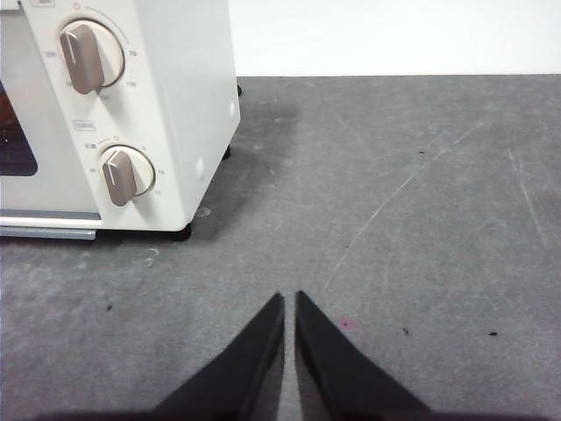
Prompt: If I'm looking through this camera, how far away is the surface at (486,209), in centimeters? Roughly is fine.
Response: 35

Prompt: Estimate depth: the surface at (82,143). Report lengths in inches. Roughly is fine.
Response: 10

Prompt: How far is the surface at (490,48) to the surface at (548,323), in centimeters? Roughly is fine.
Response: 53

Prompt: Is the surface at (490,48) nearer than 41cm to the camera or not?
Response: No

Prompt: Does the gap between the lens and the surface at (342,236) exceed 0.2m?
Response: Yes

